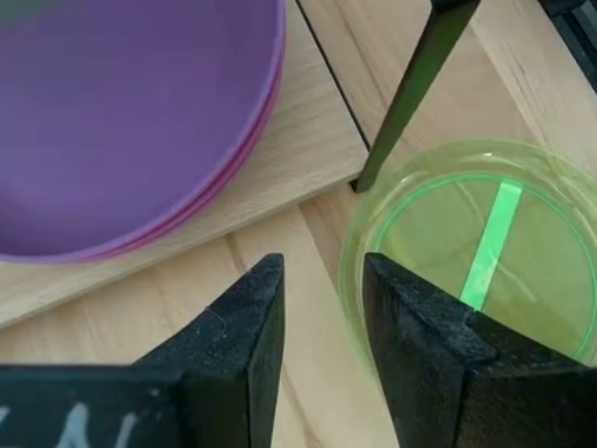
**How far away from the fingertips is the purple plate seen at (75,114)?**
0.180 m

